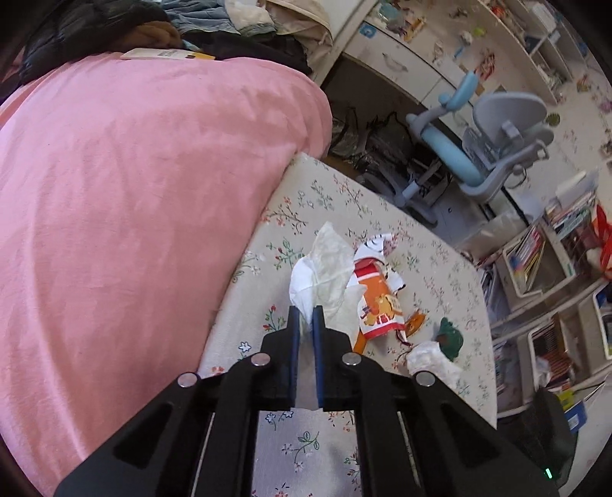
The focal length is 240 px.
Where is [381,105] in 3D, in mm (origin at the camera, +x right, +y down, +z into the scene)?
(487, -975, 1231)

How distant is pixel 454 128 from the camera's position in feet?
2.73

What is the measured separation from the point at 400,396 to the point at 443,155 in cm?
84.5

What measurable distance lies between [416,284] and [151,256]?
324 millimetres

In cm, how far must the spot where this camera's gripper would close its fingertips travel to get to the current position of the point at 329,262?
3.4

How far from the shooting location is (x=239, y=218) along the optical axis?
207 mm

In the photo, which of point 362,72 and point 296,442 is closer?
point 296,442

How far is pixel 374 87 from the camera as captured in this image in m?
1.16

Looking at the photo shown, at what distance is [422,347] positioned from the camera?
0.743ft

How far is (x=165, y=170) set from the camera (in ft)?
0.52

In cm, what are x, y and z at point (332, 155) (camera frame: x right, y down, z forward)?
(15.2, -59.1, 128.3)

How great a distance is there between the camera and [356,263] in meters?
0.23

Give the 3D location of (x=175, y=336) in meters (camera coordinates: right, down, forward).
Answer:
(-0.088, 0.053, 0.134)

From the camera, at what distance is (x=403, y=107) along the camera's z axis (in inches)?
47.21

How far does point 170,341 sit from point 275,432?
0.10m

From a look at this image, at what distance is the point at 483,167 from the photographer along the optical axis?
61.9 centimetres

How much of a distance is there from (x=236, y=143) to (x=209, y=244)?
4.79 inches

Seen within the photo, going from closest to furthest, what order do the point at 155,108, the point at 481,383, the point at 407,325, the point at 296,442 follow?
the point at 296,442 < the point at 155,108 < the point at 407,325 < the point at 481,383

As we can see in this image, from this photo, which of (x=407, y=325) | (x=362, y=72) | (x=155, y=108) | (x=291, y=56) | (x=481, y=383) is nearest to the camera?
(x=155, y=108)

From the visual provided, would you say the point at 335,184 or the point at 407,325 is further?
the point at 335,184

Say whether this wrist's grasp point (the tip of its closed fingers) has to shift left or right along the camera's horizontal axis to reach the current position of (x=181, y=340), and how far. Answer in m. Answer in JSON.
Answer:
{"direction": "left", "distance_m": 0.085}

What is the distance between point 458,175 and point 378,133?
2.497 feet

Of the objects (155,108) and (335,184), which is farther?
(335,184)

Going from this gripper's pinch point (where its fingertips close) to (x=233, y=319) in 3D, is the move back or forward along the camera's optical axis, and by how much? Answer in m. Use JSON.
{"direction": "forward", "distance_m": 0.044}

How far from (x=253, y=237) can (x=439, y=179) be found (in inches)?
54.85

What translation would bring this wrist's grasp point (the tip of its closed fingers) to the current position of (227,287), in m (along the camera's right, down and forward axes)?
(-0.065, -0.010, 0.056)

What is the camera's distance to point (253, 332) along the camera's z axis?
177 millimetres
